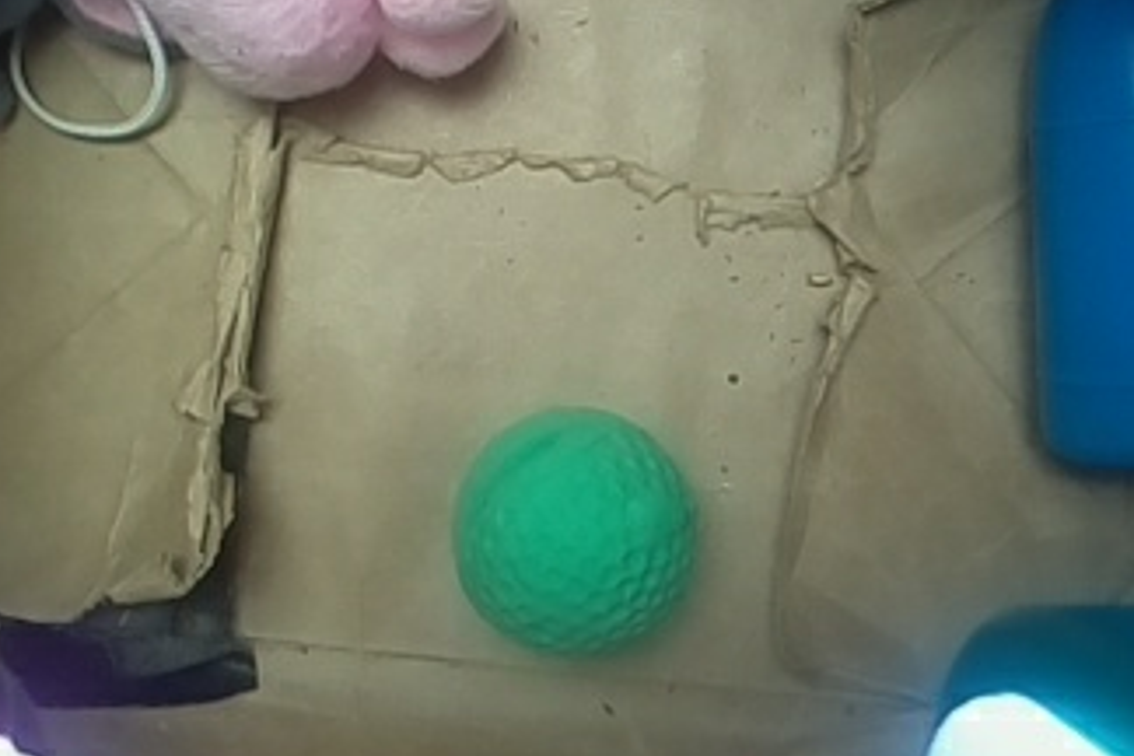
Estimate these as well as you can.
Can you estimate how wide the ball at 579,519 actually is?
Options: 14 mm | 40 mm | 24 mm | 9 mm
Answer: 40 mm
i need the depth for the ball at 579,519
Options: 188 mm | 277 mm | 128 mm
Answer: 188 mm
